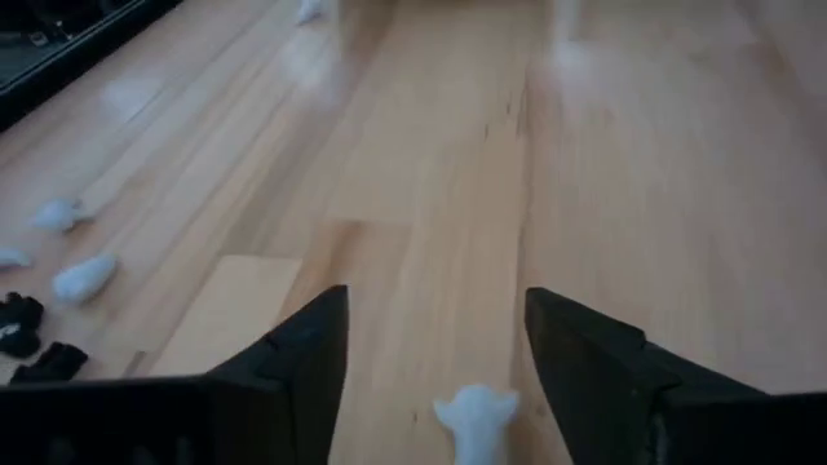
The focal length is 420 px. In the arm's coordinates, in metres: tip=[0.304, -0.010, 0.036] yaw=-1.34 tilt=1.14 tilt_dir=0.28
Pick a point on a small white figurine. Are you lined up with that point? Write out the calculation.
Small white figurine: pixel (478, 420)
Going straight down, the gripper lands at: (462, 384)
Gap right in the picture ≈ 0.004 m
Gap up in the picture ≈ -0.013 m
Picture right, in the arm's axes = (cos(yaw), sin(yaw)) = (cos(-1.34), sin(-1.34)) = (0.229, -0.973)
Picture up, in the arm's axes = (-sin(yaw), cos(yaw)) = (0.973, 0.229)
Move = gap right * picture right + gap up * picture up = 0.004 * (0.229, -0.973) + (-0.013) * (0.973, 0.229) = (-0.012, -0.007) m
Target = tip + move = (0.304, -0.010) + (-0.012, -0.007) = (0.292, -0.017) m
Length of the move = sqrt((-0.012)^2 + (-0.007)^2) = 0.014 m
Lined up (within 0.02 m)? 0.014 < 0.02, so yes
